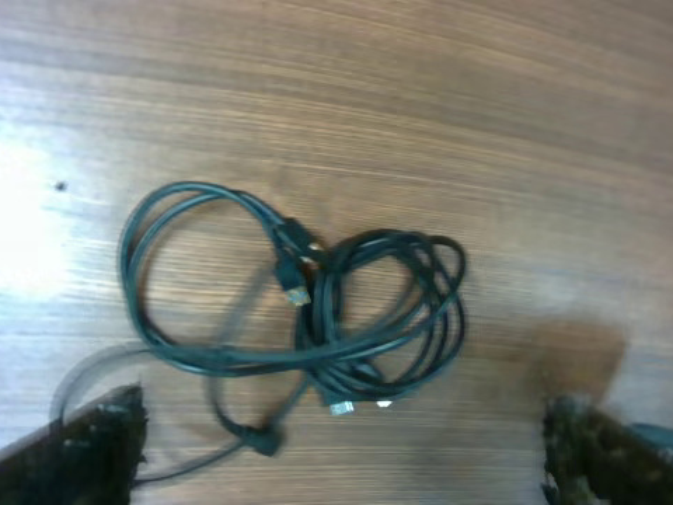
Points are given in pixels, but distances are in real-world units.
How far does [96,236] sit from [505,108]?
11.63 inches

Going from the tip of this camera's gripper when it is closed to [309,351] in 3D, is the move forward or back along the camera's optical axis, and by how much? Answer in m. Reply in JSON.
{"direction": "forward", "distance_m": 0.196}

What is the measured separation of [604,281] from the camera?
0.35m

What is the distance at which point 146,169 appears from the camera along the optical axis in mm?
283

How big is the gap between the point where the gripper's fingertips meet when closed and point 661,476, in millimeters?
55

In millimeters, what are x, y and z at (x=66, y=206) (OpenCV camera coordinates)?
(-159, -27, 273)

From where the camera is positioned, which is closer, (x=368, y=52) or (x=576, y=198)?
(x=368, y=52)

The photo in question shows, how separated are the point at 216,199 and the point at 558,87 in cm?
27.4

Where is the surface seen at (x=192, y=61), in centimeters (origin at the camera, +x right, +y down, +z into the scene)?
(-9.1, -12.2, 29.2)

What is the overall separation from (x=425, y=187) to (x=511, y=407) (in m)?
0.17

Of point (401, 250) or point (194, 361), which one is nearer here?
point (194, 361)

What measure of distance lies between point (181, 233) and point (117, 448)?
0.21 m

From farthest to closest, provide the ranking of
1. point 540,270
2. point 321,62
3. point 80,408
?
point 540,270 > point 321,62 > point 80,408

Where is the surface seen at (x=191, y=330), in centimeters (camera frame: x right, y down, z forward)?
(-9.0, 4.8, 28.5)

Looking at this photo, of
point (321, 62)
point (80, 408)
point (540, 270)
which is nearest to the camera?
point (80, 408)

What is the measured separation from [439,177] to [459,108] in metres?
0.05

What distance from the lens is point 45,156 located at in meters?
0.27

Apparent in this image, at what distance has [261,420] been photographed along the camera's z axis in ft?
0.95

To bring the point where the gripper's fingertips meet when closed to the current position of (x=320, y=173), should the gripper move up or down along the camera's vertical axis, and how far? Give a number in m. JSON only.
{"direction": "up", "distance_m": 0.087}

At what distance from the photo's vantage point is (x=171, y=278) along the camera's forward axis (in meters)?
0.28

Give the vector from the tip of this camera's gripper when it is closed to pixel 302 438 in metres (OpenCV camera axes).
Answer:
(-0.025, 0.087, 0.201)

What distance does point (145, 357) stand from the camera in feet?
0.91

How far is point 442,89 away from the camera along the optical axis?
0.33 metres

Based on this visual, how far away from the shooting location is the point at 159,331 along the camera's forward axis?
281 mm

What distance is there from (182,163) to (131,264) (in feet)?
0.23

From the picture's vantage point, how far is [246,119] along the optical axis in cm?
29.7

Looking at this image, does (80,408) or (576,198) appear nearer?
(80,408)
